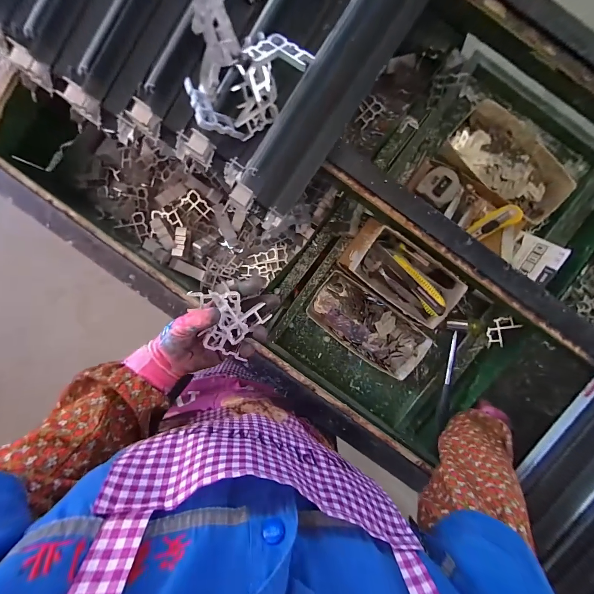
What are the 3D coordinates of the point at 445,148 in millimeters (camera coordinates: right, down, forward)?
(280, -281, 538)

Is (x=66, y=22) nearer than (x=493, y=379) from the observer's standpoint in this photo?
Yes

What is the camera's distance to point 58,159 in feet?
1.996

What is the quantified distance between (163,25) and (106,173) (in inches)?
12.13

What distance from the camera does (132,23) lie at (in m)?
0.386

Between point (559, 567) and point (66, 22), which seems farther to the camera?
point (559, 567)

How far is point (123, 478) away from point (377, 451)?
0.373 meters

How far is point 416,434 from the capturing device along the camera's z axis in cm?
61.1

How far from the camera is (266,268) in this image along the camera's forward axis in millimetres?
597

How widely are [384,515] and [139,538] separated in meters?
0.184

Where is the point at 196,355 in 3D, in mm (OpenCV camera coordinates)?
(-128, 75, 364)

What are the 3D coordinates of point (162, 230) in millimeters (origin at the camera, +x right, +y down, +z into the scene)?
(-263, -130, 555)

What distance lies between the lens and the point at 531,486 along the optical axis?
16.87 inches

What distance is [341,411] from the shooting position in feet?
1.510

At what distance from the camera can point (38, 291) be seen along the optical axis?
5.178 ft

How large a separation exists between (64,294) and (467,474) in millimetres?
2017

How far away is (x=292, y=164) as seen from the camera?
397mm

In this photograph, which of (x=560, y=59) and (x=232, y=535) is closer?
(x=232, y=535)

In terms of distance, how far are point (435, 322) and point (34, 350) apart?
81.74 inches

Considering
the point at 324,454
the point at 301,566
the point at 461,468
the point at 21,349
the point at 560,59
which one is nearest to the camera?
the point at 301,566

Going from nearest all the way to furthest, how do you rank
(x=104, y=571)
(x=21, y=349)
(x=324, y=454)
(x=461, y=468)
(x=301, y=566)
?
(x=104, y=571)
(x=301, y=566)
(x=324, y=454)
(x=461, y=468)
(x=21, y=349)

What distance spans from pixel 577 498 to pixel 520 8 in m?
0.707

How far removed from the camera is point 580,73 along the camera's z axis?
410mm
